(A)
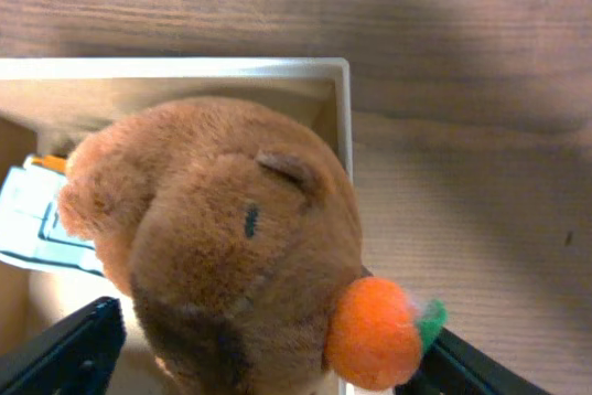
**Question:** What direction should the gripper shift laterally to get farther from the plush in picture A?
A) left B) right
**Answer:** B) right

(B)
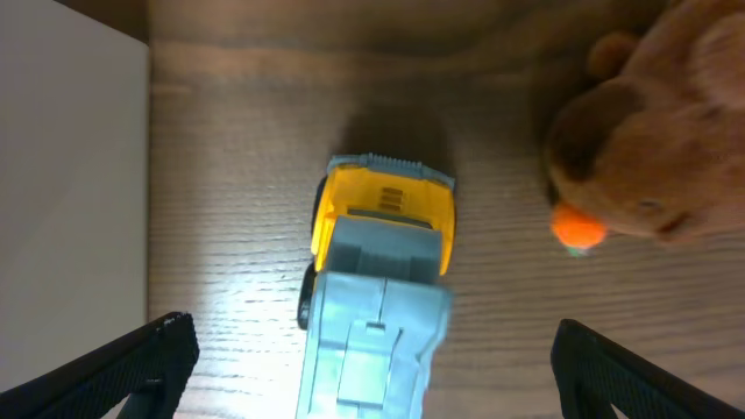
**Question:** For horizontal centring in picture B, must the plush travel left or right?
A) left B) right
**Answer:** A) left

